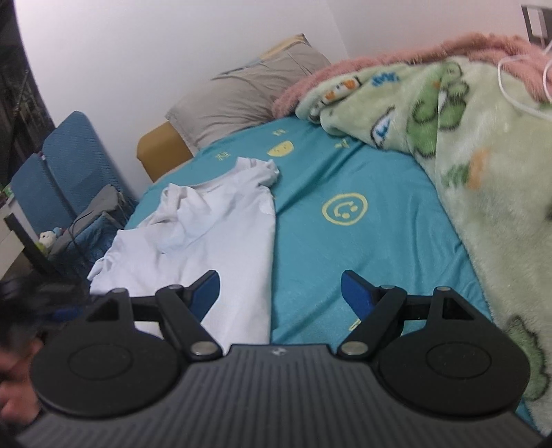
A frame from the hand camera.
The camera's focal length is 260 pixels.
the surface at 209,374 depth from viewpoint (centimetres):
5
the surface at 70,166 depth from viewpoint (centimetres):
100
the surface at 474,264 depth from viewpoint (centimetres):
19
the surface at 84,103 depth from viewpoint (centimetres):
92
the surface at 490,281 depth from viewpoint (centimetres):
16
